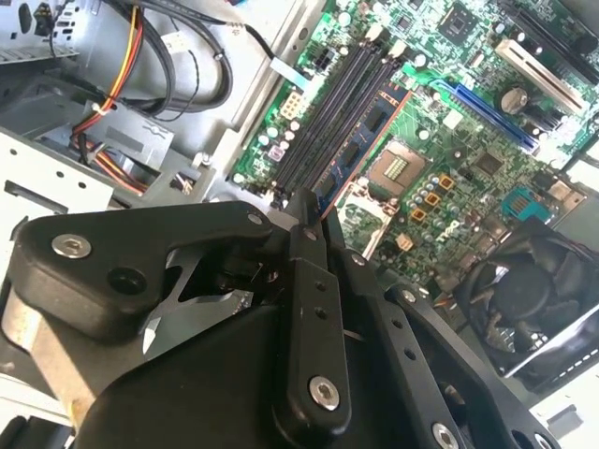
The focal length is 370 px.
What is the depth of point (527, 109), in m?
0.294
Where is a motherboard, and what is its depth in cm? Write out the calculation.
Location: (442, 121)
Opposite edges: (309, 42), (579, 202)
Size in the image = √((579 − 309)² + (202 − 42)²) = 314 px
Actual size ≈ 25.0 cm
Distance = focal length × actual size ÷ size in the image = 370 × 25.0 ÷ 314 = 29.5 cm
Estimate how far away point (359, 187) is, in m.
0.328
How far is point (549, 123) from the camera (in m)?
0.297
